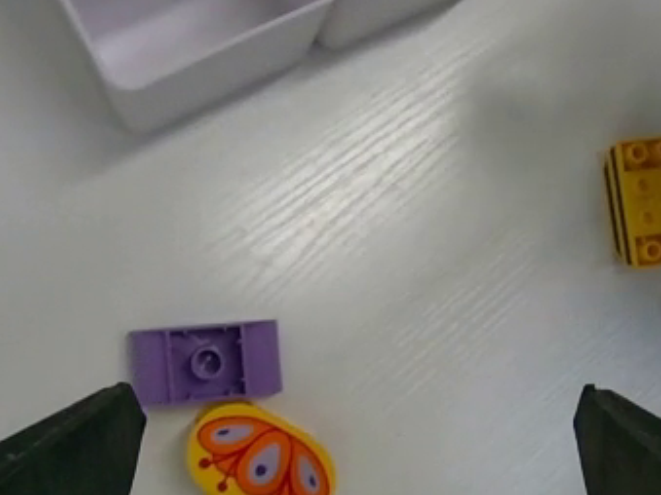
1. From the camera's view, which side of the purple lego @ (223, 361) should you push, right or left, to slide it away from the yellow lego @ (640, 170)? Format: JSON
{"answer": "right"}
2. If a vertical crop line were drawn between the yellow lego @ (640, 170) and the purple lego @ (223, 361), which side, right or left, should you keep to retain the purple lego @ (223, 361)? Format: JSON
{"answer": "left"}
